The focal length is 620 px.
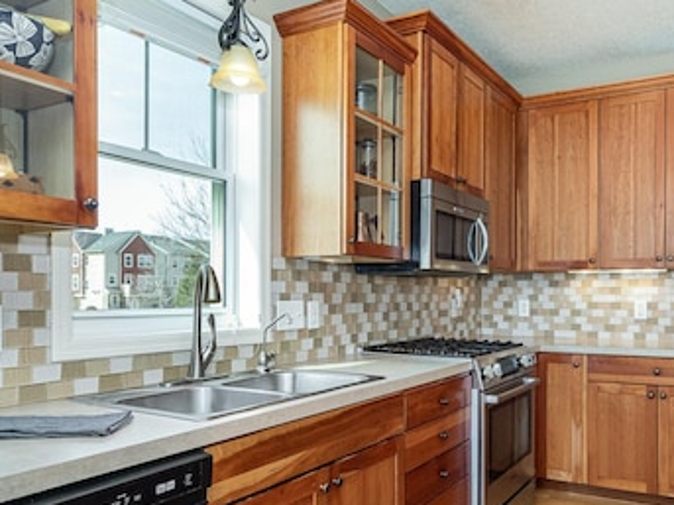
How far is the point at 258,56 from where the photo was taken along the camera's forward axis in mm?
2509

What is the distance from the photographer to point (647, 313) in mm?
3773

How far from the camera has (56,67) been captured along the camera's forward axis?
5.03 ft

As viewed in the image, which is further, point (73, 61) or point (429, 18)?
point (429, 18)

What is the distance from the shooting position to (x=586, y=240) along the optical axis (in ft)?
12.3

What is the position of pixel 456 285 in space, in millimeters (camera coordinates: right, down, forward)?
(797, 225, 4049)

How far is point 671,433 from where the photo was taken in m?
3.23

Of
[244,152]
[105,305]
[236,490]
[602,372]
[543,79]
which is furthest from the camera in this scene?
[543,79]

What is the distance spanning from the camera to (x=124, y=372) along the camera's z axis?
193 cm

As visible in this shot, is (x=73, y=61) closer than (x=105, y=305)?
Yes

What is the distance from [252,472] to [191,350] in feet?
2.34

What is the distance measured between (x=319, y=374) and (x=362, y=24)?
1.38 m

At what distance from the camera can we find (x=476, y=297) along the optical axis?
4.35 m

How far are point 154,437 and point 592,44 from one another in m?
3.49

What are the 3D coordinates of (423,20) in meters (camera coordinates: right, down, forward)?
(0.40, -1.04, 2.88)

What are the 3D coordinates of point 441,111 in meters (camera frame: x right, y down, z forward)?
(0.51, -0.68, 3.04)

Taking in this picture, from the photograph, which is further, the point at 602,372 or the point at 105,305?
the point at 602,372

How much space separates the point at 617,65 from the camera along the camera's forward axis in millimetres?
3961

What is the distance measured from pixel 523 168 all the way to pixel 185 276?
8.22 ft

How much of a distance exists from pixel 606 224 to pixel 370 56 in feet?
6.34

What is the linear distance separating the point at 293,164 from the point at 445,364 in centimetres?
103

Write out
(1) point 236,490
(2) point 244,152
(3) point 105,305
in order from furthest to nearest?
(2) point 244,152 > (3) point 105,305 > (1) point 236,490

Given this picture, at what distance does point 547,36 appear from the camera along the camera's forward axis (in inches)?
143
